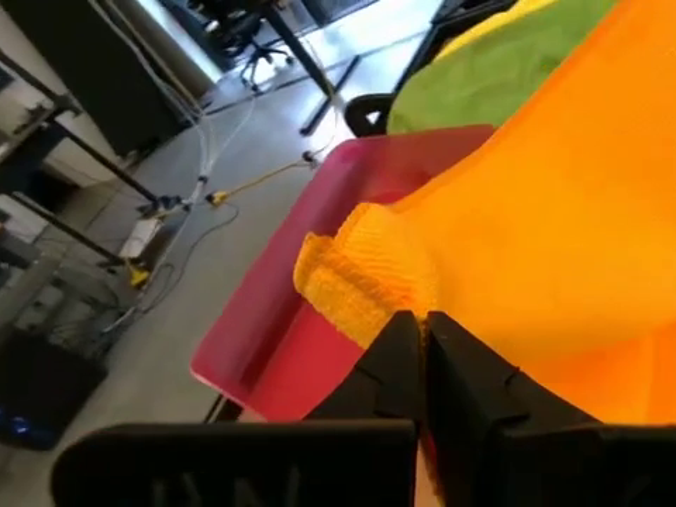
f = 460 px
**Question:** Point <33, 51> — depth?
**Answer:** Approximately 3.62 meters.

**Question:** What is the distance between the camera and point <16, 433>?
**Answer:** Roughly 2.45 meters.

**Question:** Can you tell how far point <597, 372> is from the camera?
**Answer:** Close to 0.23 meters.

**Question:** Point <148, 393> to point <80, 366>, how far?
**Answer:** Straight line: 0.63 meters.

